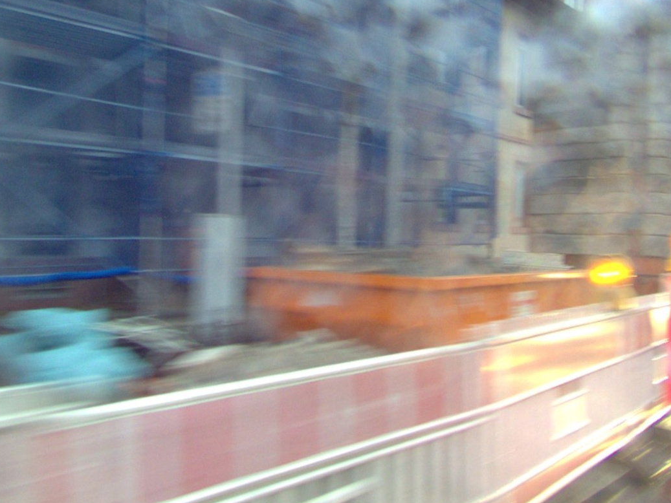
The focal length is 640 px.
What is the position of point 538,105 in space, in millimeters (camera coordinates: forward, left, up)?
(12080, -3469, 2483)

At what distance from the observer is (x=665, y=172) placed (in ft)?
36.4

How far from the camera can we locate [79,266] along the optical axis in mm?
9431

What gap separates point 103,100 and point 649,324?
6298mm

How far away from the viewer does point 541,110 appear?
12006 millimetres

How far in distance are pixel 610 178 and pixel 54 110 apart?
8708mm

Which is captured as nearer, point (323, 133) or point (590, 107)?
point (590, 107)

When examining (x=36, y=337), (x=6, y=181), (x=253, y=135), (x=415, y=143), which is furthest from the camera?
(x=415, y=143)

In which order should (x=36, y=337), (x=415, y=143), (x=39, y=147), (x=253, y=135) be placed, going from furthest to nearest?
(x=415, y=143) > (x=253, y=135) > (x=39, y=147) > (x=36, y=337)

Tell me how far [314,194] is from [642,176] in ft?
18.9

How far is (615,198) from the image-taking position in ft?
36.9

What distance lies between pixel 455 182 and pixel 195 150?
7.25 m

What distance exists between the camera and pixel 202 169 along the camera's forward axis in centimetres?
1104

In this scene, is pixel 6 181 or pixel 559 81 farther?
pixel 559 81

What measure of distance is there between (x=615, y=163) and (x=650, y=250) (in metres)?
1.42

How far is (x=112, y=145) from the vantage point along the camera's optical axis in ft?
26.4

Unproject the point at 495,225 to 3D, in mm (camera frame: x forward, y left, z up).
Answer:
(19710, -4499, 734)

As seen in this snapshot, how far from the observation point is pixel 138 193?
988cm

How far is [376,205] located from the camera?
12.4m

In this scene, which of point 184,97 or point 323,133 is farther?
point 323,133

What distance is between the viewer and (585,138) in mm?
11464

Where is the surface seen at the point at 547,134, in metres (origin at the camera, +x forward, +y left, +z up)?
(11.91, -3.57, 1.96)

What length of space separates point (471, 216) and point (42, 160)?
1350 centimetres
